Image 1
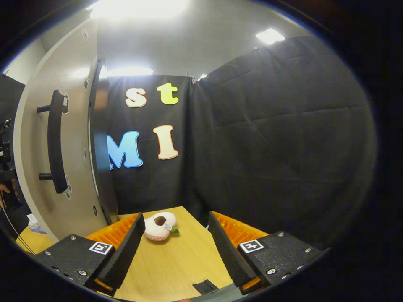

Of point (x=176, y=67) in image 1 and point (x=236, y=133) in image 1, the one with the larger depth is point (x=176, y=67) in image 1.
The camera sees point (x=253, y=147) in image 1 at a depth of 72 centimetres.
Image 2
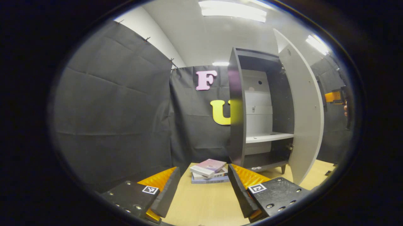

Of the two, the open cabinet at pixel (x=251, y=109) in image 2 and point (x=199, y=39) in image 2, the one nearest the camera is the open cabinet at pixel (x=251, y=109) in image 2.
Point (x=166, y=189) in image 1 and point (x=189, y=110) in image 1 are 74 centimetres apart.
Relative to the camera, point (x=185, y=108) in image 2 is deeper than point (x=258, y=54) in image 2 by 62 centimetres.
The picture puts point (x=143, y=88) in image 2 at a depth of 78 centimetres.
